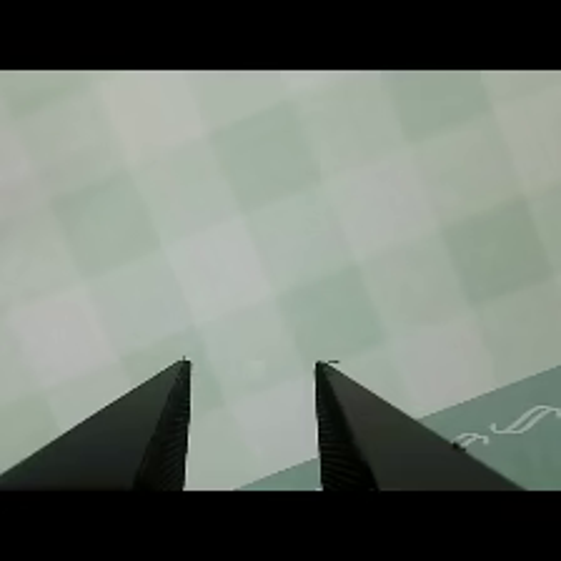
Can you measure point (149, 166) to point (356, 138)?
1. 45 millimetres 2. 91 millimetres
2. 91 millimetres
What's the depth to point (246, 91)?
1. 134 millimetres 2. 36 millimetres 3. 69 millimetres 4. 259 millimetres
4. 259 millimetres
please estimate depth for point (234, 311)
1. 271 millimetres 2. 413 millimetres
1. 271 millimetres
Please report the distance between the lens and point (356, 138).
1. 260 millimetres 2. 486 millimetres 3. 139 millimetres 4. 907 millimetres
1. 260 millimetres
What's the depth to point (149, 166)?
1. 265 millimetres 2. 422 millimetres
1. 265 millimetres
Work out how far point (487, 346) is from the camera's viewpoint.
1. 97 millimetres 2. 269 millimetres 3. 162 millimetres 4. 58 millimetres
2. 269 millimetres
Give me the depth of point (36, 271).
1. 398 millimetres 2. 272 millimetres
2. 272 millimetres
